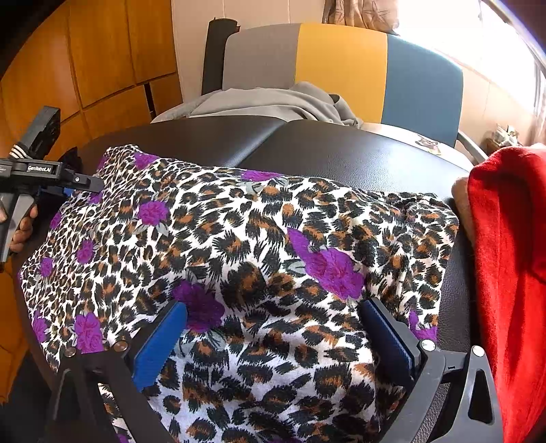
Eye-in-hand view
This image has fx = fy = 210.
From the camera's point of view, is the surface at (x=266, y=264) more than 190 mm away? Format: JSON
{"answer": false}
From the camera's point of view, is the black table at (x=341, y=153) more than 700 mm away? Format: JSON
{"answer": false}
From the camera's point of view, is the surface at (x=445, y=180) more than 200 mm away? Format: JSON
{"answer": true}
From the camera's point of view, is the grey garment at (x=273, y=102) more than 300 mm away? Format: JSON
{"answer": true}
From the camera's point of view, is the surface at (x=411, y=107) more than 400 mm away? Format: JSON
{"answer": true}
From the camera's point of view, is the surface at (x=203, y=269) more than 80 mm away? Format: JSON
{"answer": true}
